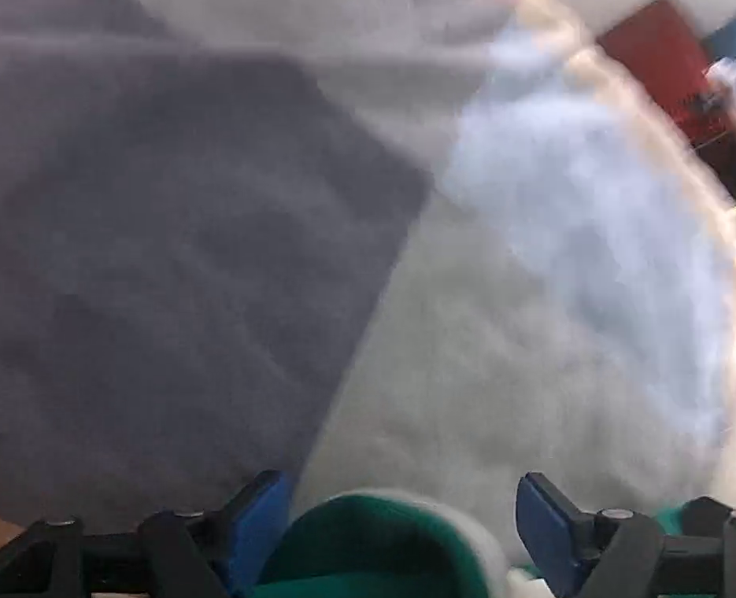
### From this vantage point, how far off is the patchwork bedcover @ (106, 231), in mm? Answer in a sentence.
From the lens, the patchwork bedcover @ (106, 231) is about 147 mm away.

